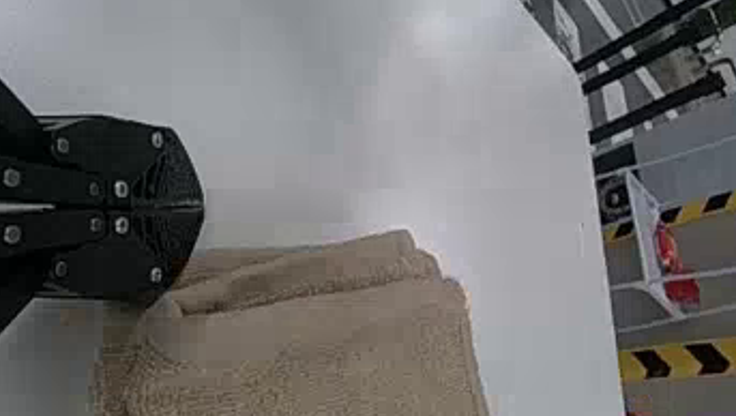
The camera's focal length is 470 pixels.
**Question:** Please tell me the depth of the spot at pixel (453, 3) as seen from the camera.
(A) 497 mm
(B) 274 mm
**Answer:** A

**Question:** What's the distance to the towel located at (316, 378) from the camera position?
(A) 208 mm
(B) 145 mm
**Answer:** A

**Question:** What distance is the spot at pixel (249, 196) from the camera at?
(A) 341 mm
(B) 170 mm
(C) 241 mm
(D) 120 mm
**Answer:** C

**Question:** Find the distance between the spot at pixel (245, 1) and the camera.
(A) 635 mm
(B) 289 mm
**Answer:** B

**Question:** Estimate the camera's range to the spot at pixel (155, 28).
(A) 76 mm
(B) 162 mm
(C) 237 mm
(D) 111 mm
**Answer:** C

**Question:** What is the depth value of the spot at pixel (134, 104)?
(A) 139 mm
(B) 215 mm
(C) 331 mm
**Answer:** B

